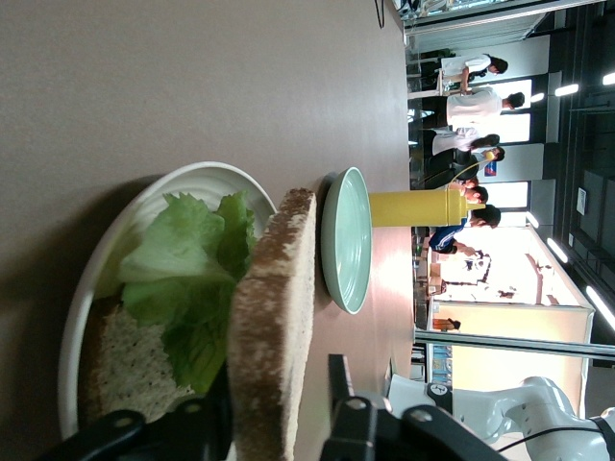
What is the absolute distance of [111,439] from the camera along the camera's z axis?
10.1 cm

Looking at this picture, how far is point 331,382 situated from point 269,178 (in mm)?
236

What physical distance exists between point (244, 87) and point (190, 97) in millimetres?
73

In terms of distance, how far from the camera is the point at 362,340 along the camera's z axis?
2.246ft

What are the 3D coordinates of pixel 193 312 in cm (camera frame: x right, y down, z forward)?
(-5.6, 3.7, 17.7)

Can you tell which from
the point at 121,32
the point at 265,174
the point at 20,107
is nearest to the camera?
the point at 20,107

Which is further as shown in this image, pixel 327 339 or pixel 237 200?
pixel 327 339

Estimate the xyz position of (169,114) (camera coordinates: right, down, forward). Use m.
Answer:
(-0.084, -0.071, 0.221)

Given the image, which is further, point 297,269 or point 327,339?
point 327,339

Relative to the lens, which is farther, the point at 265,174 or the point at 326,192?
the point at 326,192

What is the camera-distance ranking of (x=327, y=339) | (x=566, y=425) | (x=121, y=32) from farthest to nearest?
(x=566, y=425) → (x=327, y=339) → (x=121, y=32)

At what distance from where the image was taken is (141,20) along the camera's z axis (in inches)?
7.90

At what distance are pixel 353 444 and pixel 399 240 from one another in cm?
113.6

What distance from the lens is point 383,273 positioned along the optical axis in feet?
2.985

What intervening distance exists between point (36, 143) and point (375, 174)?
0.715 m

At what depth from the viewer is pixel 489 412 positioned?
825 mm

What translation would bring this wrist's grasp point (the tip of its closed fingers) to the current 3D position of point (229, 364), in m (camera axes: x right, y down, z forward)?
(-0.012, -0.026, -0.060)

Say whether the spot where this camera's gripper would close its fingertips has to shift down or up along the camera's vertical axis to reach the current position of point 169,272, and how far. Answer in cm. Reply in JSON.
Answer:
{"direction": "up", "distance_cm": 4.5}

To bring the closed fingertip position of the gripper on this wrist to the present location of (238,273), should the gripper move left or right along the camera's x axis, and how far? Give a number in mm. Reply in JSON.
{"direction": "left", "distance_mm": 26}

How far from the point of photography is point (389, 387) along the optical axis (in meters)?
0.913

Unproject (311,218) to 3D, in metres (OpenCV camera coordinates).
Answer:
(0.001, -0.007, 0.170)

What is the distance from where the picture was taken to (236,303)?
10.6cm

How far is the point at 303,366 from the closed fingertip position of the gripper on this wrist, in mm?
8

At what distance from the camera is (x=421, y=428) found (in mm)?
102

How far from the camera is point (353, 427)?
10.4cm

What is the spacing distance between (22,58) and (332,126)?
0.414 m

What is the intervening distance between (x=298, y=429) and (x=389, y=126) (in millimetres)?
848
